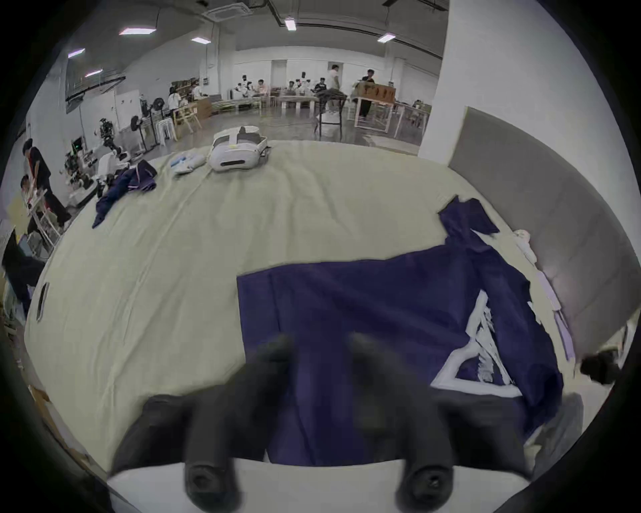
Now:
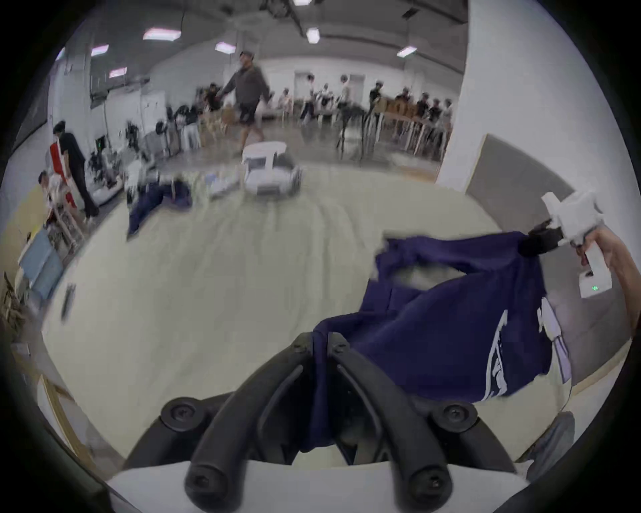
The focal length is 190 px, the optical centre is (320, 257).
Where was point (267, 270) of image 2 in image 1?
[224, 238]
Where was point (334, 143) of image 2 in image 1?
[312, 128]
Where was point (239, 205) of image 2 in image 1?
[203, 180]
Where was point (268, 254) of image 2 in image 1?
[227, 223]
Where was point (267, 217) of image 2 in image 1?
[230, 188]
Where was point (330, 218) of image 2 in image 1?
[298, 185]
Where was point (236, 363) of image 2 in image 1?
[186, 343]
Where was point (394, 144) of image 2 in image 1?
[374, 127]
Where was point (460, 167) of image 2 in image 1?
[440, 142]
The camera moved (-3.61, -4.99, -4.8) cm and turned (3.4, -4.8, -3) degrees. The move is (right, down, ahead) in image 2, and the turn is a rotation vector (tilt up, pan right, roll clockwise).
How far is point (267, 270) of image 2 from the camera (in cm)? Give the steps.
Match in image 1: (224, 238)
Lens distortion: too large to triangulate
Depth by eye ~ 38.3 cm
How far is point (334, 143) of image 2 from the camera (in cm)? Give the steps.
Match in image 1: (312, 128)
Lens distortion: too large to triangulate
Depth by eye ~ 316.0 cm
